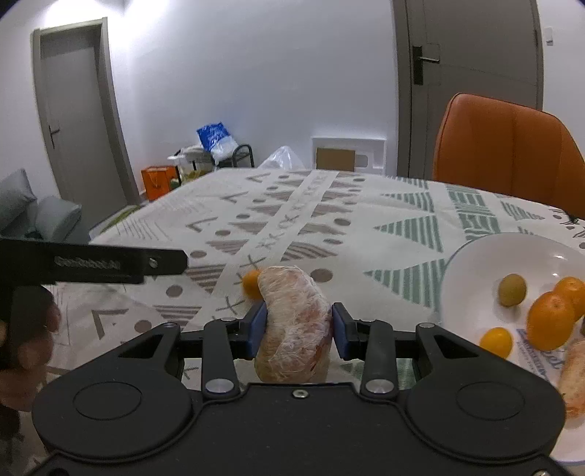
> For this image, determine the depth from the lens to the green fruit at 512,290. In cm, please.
16.0 centimeters
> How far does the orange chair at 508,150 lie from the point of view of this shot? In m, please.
0.503 meters
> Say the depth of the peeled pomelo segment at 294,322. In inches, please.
4.6 inches
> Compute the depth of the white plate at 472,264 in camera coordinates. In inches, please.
7.1 inches
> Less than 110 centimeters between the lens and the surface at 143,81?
nope
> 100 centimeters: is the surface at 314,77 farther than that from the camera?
yep
